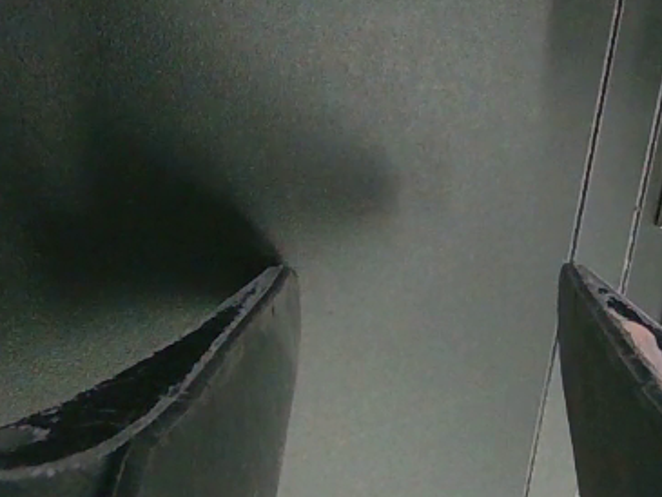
[INFO] measured distance the surface at (343, 22) to the surface at (95, 37) (centimeters): 4.2
[INFO] the surface at (345, 44) depth from viewpoint (centimeters): 14.2
[INFO] the surface at (146, 106) / the surface at (419, 274) distance (centimeters): 7.1
[INFO] the surface at (223, 93) z distance from camera (centimeters): 13.7
[INFO] distance camera to the surface at (343, 22) (centimeters): 14.0
[INFO] farther from camera (the surface at (95, 37) vs the surface at (13, 438)): surface at (95, 37)
